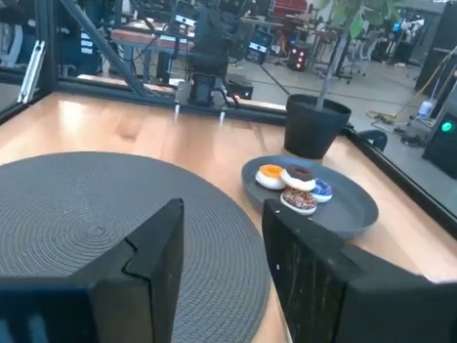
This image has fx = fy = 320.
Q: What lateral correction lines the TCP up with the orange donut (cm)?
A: 11.1 centimetres to the right
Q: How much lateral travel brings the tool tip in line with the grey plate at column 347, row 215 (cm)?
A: 20.6 centimetres to the right
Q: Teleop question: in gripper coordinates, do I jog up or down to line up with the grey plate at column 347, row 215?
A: Down
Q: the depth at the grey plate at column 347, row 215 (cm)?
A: About 43.8 centimetres
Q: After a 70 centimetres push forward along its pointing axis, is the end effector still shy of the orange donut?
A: No
